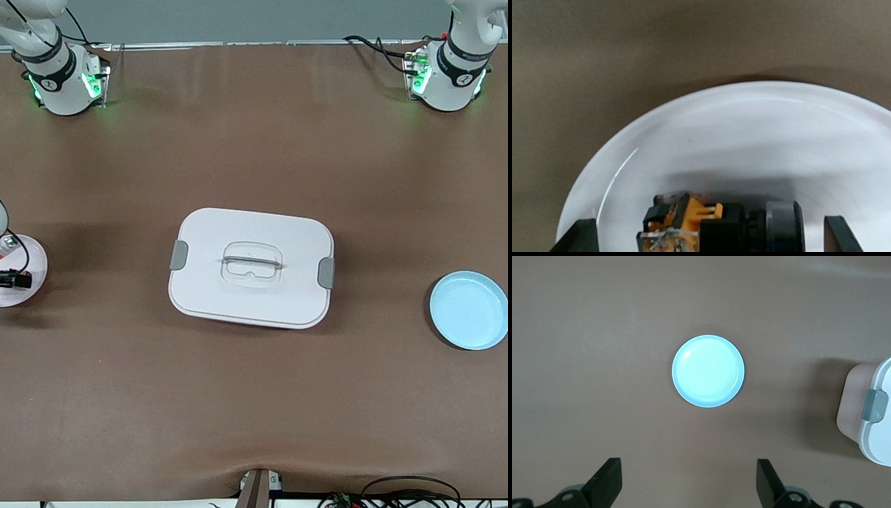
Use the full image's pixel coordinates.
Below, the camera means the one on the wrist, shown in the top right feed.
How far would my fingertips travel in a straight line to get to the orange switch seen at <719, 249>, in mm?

14 mm

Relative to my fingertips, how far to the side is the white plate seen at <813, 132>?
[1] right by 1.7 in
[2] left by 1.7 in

1

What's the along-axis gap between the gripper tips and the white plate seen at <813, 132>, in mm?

5 mm

